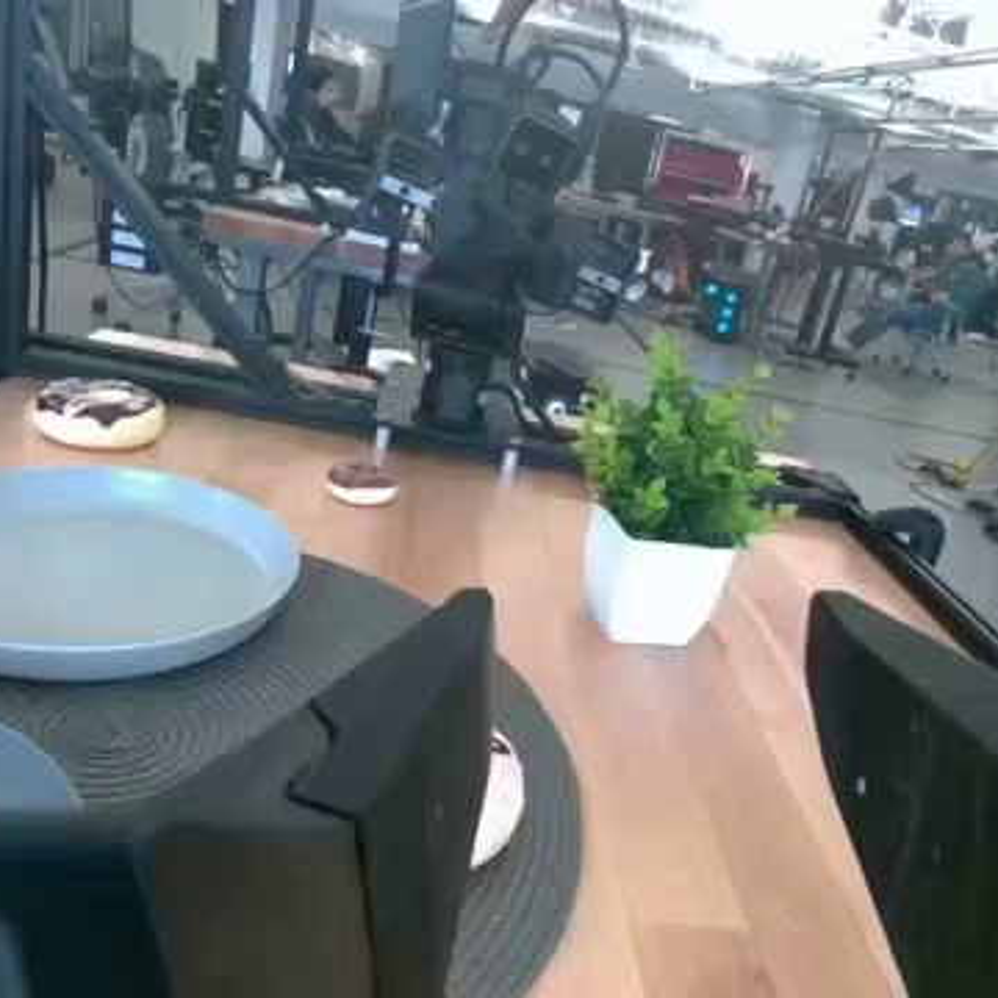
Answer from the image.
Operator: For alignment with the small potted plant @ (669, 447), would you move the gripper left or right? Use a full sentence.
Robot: Aligning the TCP with the small potted plant @ (669, 447) requires a shift to the right.
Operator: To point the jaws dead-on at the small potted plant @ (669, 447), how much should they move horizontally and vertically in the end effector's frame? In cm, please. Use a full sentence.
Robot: The in-plane displacement from the gripper axis to the small potted plant @ (669, 447) amounts to 5 cm right and 8 cm down.
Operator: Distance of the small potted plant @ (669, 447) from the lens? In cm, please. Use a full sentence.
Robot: The depth at the small potted plant @ (669, 447) is 47 cm.
